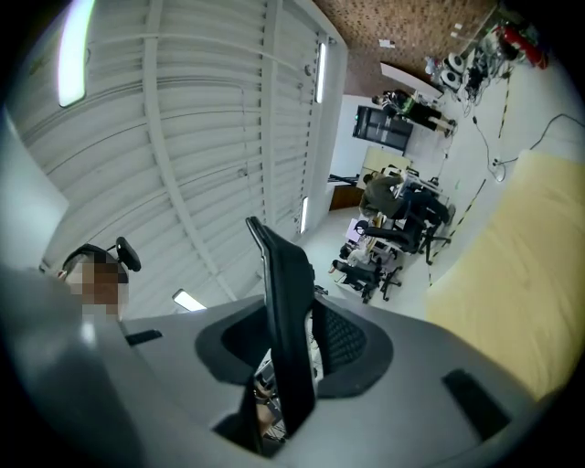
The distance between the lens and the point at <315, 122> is 257.7 cm.
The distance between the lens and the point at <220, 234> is 214.5 cm.
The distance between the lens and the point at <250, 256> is 297.7 cm.
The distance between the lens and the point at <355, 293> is 318.0 cm.
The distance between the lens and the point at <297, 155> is 278.4 cm.
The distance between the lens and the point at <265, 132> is 185.4 cm.
